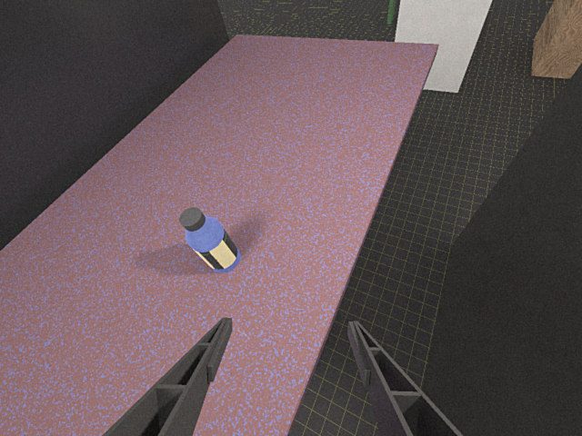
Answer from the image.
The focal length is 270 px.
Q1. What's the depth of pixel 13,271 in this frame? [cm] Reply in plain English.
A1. Pixel 13,271 has a depth from the camera of 51.3 cm.

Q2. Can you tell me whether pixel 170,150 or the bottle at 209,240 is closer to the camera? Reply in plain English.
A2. For pixel 170,150 versus the bottle at 209,240, closer to the camera is the bottle at 209,240.

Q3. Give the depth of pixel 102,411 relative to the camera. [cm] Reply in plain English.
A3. From the viewpoint of this photo, pixel 102,411 is 35.5 cm away.

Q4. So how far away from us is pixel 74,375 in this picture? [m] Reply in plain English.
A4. Relative to the camera, pixel 74,375 sits at a depth of 0.387 m.

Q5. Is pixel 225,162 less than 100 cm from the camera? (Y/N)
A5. Y

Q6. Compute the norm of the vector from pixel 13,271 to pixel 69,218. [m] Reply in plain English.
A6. The distance from pixel 13,271 to pixel 69,218 is 0.130 m.

